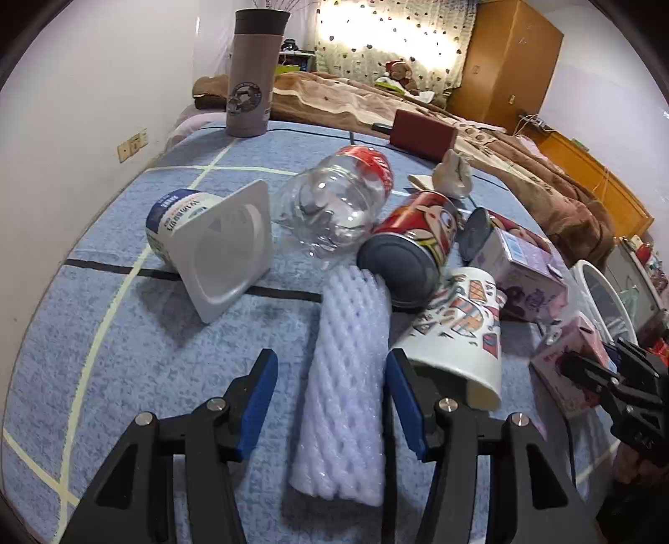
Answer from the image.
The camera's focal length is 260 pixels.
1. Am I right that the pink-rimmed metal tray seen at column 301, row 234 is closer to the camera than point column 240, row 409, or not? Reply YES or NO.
Not in view
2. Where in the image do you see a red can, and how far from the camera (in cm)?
column 412, row 247, 12.6 cm
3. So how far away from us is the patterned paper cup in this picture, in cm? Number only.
10.7
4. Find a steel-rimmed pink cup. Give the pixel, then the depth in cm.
Not found
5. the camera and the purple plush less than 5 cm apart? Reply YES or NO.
No purple plush in view
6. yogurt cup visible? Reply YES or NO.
YES
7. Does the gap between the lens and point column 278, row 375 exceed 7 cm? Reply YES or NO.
YES
